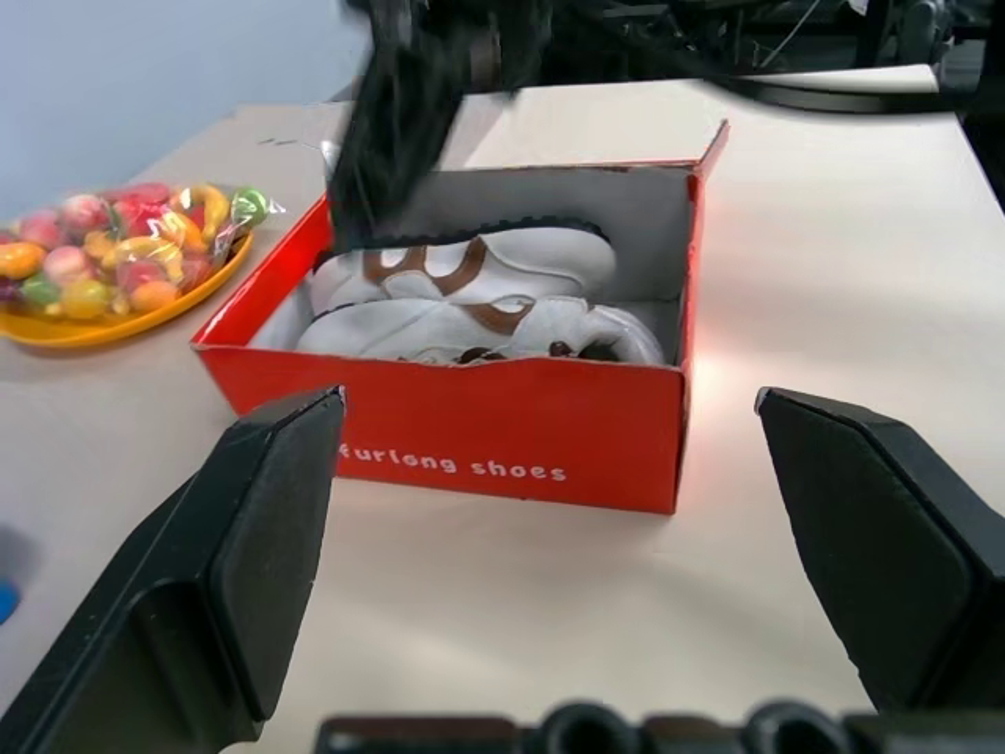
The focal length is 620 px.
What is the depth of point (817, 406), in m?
0.089
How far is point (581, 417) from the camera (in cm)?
21.9
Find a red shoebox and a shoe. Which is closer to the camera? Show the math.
Red shoebox: pixel (567, 431), depth: about 22.6 cm
Shoe: pixel (424, 330), depth: about 26.5 cm
Comparison: 22.6 < 26.5
Closer: red shoebox
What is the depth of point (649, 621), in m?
0.221
